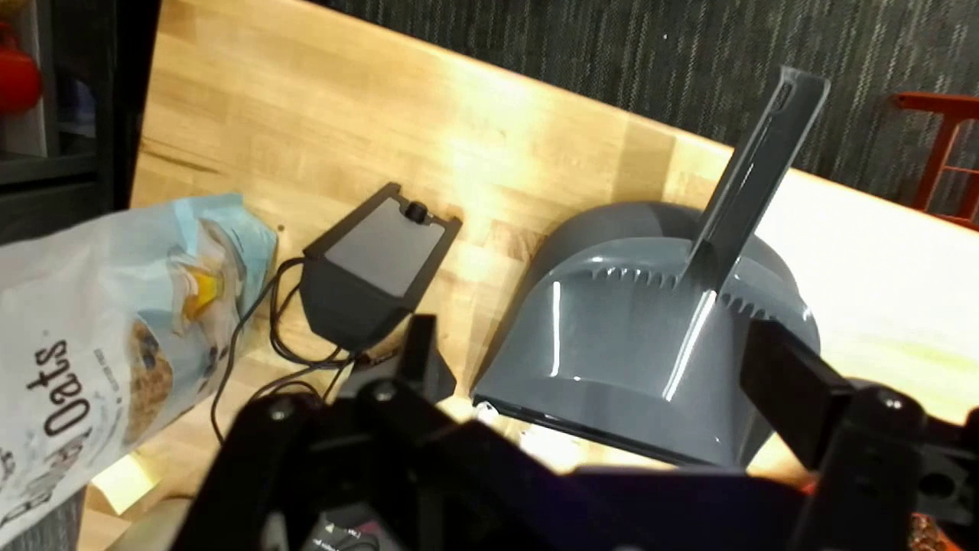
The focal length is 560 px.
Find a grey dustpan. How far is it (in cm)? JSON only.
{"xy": [654, 274], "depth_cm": 36.1}
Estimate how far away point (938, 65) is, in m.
1.310
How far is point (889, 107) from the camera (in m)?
1.342
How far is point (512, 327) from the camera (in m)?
0.410
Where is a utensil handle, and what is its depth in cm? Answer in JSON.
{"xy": [766, 150], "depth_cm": 32.9}
